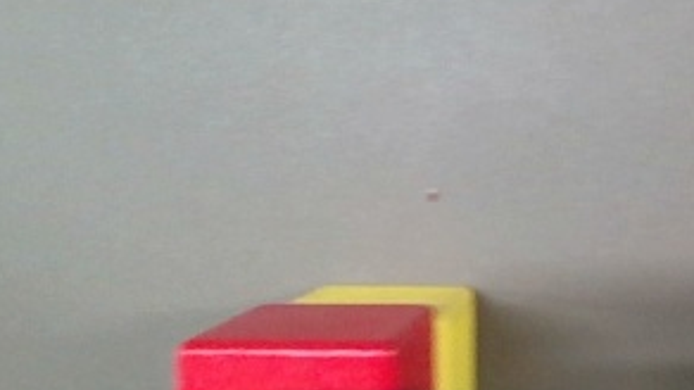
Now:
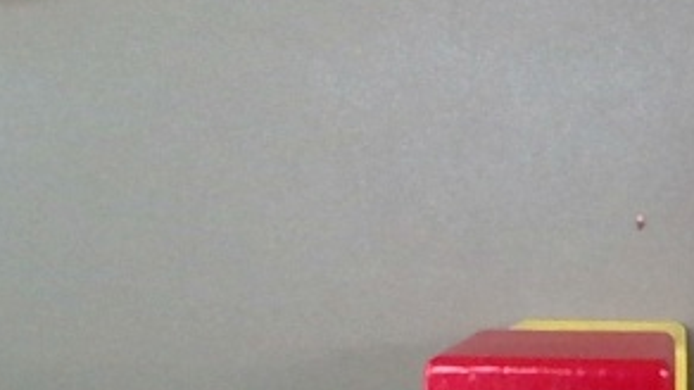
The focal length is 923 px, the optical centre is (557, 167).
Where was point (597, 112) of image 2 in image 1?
[392, 91]
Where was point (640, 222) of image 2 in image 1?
[433, 194]
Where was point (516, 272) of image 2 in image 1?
[318, 241]
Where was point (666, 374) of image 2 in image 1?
[391, 354]
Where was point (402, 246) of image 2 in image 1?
[209, 217]
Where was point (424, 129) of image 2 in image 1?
[227, 106]
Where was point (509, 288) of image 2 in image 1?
[311, 257]
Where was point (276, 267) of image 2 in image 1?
[88, 238]
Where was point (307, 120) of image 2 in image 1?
[113, 96]
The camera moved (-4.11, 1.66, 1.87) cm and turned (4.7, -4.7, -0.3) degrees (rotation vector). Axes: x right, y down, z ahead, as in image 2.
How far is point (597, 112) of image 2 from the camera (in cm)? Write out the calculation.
In image 1: (392, 91)
Lens distortion: small
Without the rotation = (392, 91) rotated by (-4.7, 4.7, 0.3) degrees = (470, 167)
Shift in x = 470 - 597 = -127 px
Pixels from centre = 470 - 557 = -87 px
Depth = (focal length * move right - pixels from centre * move ahead) / shift = (923 * (-4.11) - (-87) * 1.87) / (-127) = (-3793.53 - (-162.69)) / (-127) = -3630.84 / (-127) = 28.6 cm
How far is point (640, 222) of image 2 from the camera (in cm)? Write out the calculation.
In image 1: (433, 194)
Lens distortion: small
Without the rotation = (433, 194) rotated by (-4.7, 4.7, 0.3) degrees = (509, 269)
Shift in x = 509 - 640 = -131 px
Pixels from centre = 509 - 557 = -48 px
Depth = (focal length * move right - pixels from centre * move ahead) / shift = (923 * (-4.11) - (-48) * 1.87) / (-131) = (-3793.53 - (-89.76)) / (-131) = -3703.77 / (-131) = 28.3 cm
